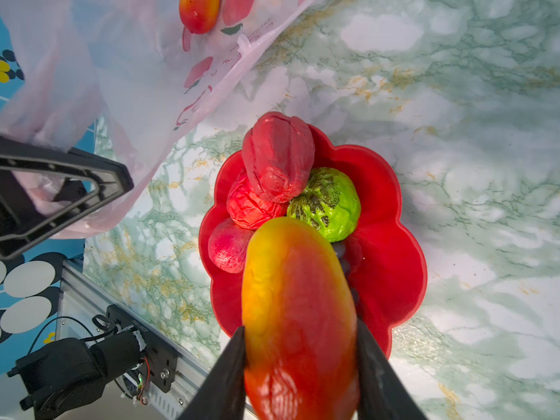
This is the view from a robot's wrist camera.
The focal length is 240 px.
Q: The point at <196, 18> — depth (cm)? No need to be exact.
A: 33 cm
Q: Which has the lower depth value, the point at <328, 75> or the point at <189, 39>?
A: the point at <328, 75>
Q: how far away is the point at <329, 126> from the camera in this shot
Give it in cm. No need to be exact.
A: 27 cm
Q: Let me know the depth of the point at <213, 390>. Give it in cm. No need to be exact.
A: 6 cm
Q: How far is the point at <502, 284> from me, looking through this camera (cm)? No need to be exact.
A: 20 cm
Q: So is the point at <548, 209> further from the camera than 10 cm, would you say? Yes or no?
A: yes
